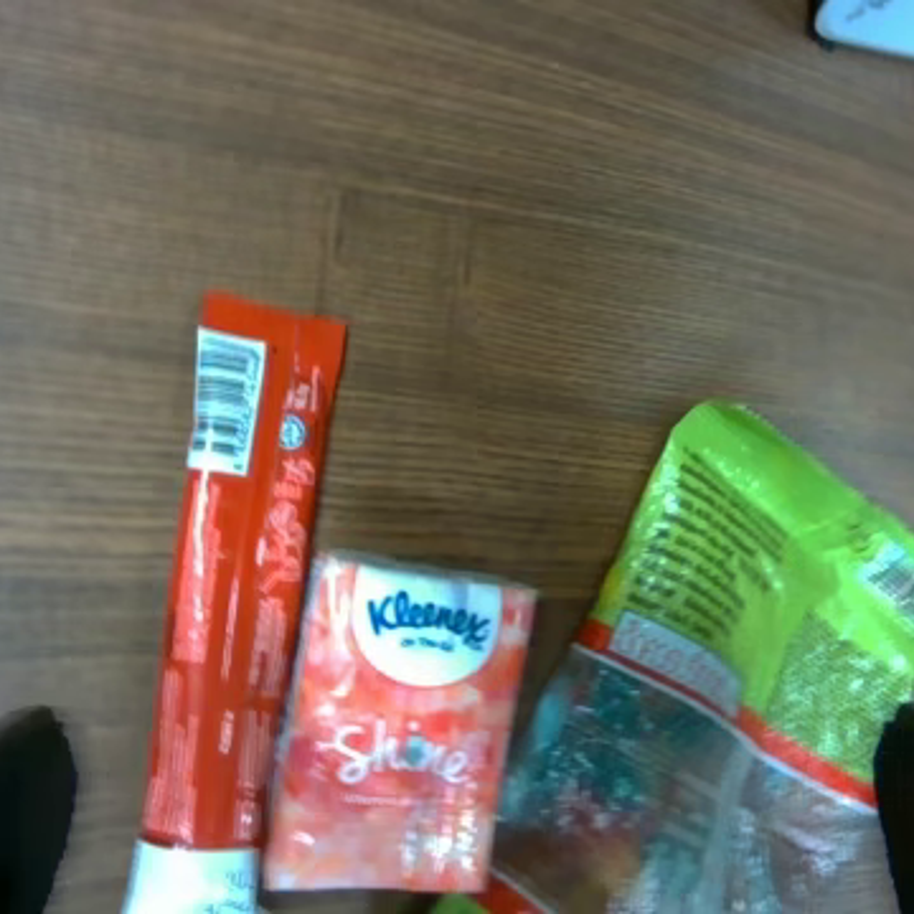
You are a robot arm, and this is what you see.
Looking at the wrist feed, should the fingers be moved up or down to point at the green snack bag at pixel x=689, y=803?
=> Down.
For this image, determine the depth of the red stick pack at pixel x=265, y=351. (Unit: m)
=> Approx. 0.198 m.
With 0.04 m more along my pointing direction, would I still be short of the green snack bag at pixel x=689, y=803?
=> Yep.
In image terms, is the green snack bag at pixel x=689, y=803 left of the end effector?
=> Nope.
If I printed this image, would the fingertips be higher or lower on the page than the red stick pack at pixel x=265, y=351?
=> Lower.
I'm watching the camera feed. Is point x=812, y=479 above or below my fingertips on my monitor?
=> Above.
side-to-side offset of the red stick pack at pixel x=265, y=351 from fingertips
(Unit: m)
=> Left 0.051 m.
